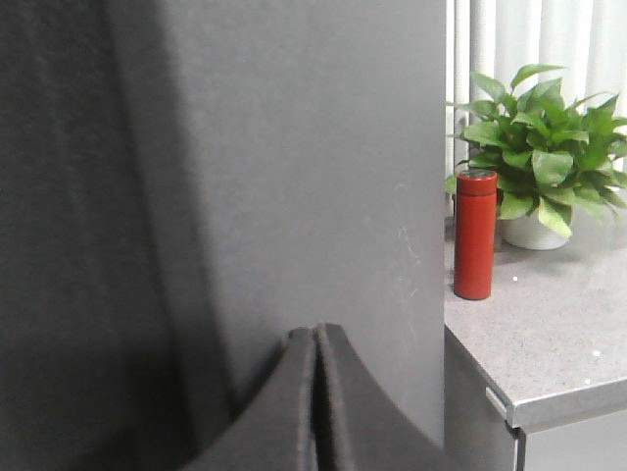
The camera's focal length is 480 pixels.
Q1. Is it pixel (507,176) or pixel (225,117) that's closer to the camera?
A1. pixel (225,117)

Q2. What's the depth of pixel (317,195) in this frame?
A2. 13.7 cm

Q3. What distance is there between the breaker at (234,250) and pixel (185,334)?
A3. I'd need a view that shows the breaker, and this one doesn't.

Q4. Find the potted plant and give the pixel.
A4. (535,147)

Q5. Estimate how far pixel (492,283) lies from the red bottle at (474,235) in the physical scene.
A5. 14.3 cm

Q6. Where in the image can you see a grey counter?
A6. (549,334)

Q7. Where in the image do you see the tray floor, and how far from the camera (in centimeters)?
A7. I can't tell, because I don't see any tray floor.

